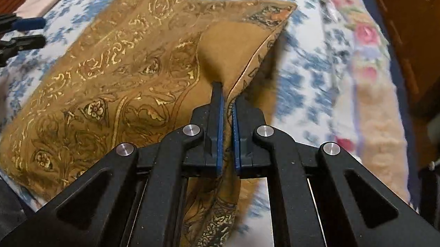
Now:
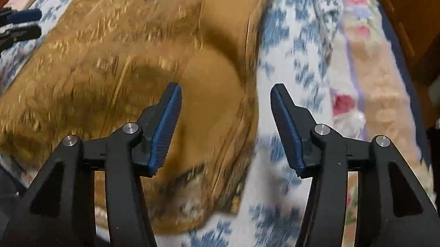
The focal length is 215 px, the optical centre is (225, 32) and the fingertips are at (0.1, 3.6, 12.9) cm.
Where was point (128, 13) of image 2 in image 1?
[134, 49]
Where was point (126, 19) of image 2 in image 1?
[131, 54]
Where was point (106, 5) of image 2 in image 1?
[114, 38]
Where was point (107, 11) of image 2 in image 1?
[113, 44]
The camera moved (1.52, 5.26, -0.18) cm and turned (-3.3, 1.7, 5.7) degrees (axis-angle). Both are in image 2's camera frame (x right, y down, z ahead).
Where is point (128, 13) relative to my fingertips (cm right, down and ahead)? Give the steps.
Same point in image 1: (134, 49)
Lens distortion: too large to triangulate
Depth ≈ 24.9 cm
Right of the camera ≈ -12.2 cm
Down from the camera ≈ -2.5 cm
Offset = (right, down, depth) - fingertips = (-12.2, -2.5, 24.9) - (0.1, 3.6, 12.9) = (-12.3, -6.1, 12.0) cm
Is that point where the fingertips would close? no
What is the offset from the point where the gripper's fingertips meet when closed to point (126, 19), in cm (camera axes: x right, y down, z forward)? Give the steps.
Same point in image 1: (131, 54)
Lens distortion: too large to triangulate
Depth ≈ 24.2 cm
Right of the camera ≈ -12.1 cm
Down from the camera ≈ -1.6 cm
Offset = (right, down, depth) - fingertips = (-12.1, -1.6, 24.2) - (0.1, 3.6, 12.9) = (-12.2, -5.2, 11.3) cm
Is that point where the fingertips would close? no
